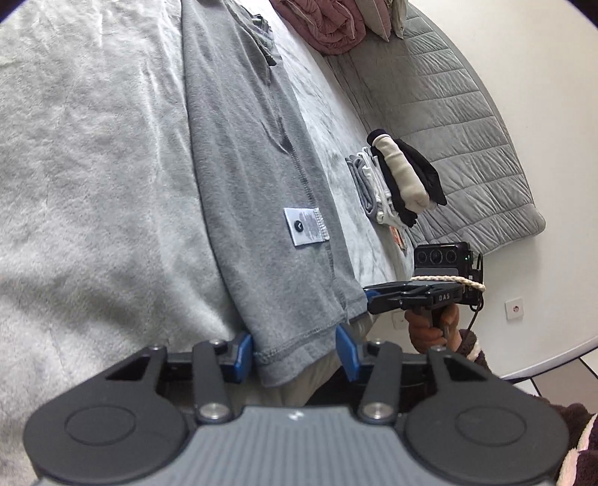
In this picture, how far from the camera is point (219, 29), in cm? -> around 22.1 cm
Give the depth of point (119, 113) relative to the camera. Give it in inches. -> around 4.3 in
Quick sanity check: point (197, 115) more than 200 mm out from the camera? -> no
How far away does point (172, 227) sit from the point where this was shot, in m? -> around 0.127 m
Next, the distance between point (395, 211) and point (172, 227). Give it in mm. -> around 508 mm
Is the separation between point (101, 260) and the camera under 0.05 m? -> no
